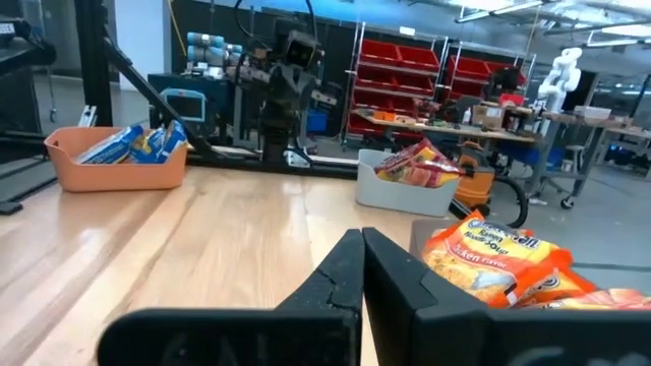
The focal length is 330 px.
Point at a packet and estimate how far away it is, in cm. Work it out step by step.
Pixel: (493, 262)
Opposite edges: (432, 236), (540, 283)
Size in pixels = √((540 - 432)² + (283 - 236)²) = 118 px
True size ≈ 11.7 cm
Distance = focal length · true size / size in pixels = 330 · 11.7 / 118 = 32.7 cm
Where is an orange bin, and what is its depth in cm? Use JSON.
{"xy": [71, 140], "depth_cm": 56.6}
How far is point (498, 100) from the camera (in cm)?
368.6
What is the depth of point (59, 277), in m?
0.338
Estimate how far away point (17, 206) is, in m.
0.448
